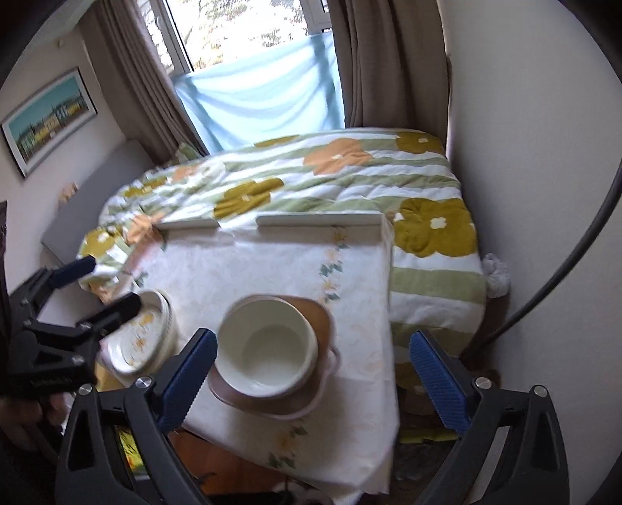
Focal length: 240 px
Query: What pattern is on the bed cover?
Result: Large flowers and green stripes
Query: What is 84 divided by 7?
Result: 12
Query: In this picture, how far from the camera is pixel 317,129?
Result: The camera sees pixel 317,129 at a depth of 1340mm.
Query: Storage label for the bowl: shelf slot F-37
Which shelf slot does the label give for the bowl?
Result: F-37
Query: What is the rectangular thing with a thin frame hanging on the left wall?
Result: A framed picture
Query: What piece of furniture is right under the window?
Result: A bed
